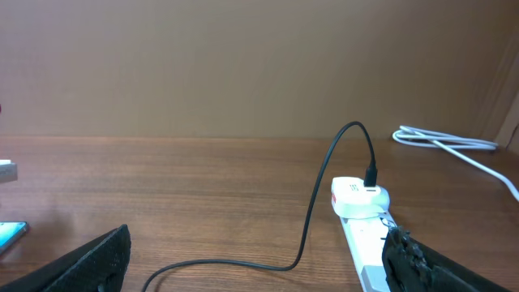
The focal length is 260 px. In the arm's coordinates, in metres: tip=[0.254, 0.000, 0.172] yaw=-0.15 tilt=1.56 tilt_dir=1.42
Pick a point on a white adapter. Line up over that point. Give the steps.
White adapter: at (359, 201)
Where the gripper would land: below the image
Gap right in the image ≈ 0.127 m
Gap up in the image ≈ 0.195 m
Image right, in the arm's axes = (cos(yaw), sin(yaw)) = (cos(-0.15), sin(-0.15)) = (0.989, -0.149)
Image up, in the arm's axes = (-sin(yaw), cos(yaw)) = (0.149, 0.989)
Move = gap right · image right + gap up · image up = 0.127 · (0.989, -0.149) + 0.195 · (0.149, 0.989) = (0.155, 0.174) m
Target = tip + move = (0.254, 0.000) + (0.155, 0.174) = (0.409, 0.174) m
Distance to move = √(0.155² + 0.174²) = 0.233 m
Lined up before the move (within 0.02 m)? 0.233 ≥ 0.02, so no
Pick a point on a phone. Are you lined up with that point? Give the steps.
Phone: at (13, 229)
Where the gripper would land: below the image
Gap right in the image ≈ -0.314 m
Gap up in the image ≈ 0.185 m
Image right, in the arm's axes = (cos(yaw), sin(yaw)) = (cos(-0.15), sin(-0.15)) = (0.989, -0.149)
Image up, in the arm's axes = (-sin(yaw), cos(yaw)) = (0.149, 0.989)
Move = gap right · image right + gap up · image up = -0.314 · (0.989, -0.149) + 0.185 · (0.149, 0.989) = (-0.283, 0.230) m
Target = tip + move = (0.254, 0.000) + (-0.283, 0.230) = (-0.029, 0.230) m
Distance to move = √((-0.283)² + 0.230²) = 0.365 m
Lined up (within 0.02 m)? 0.365 ≥ 0.02, so no
